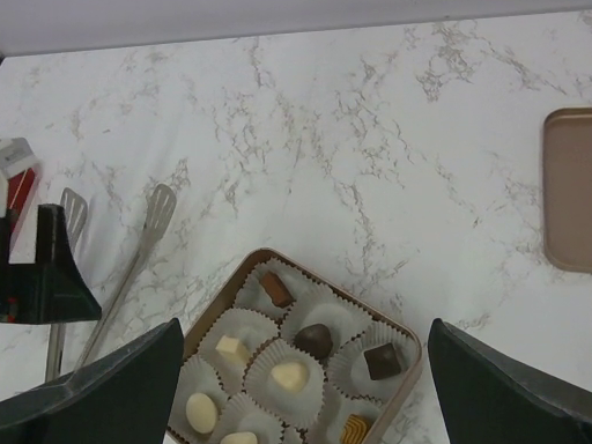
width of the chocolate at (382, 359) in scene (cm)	2.7
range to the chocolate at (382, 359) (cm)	39.4
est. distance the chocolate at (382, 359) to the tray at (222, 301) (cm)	15.7
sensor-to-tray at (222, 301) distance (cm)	42.7
